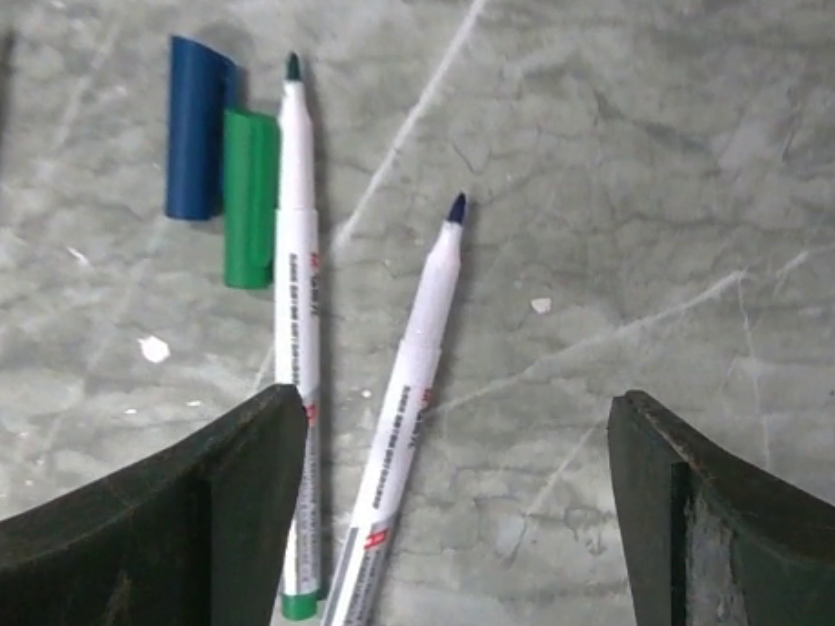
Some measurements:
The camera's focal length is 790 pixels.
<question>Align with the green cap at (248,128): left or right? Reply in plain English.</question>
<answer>In the photo, the green cap at (248,128) is found to the left of the gripper.</answer>
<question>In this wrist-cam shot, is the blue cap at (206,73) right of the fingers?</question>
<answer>no</answer>
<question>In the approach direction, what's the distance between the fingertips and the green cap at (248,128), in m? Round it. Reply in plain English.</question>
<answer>Moving straight along its axis, the tool tip reaches the level of the green cap at (248,128) after 0.07 meters.</answer>
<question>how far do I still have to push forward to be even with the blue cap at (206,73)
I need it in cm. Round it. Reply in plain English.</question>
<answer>Along the gripper's pointing direction, the blue cap at (206,73) lies ahead of the fingertips by 8 centimeters.</answer>
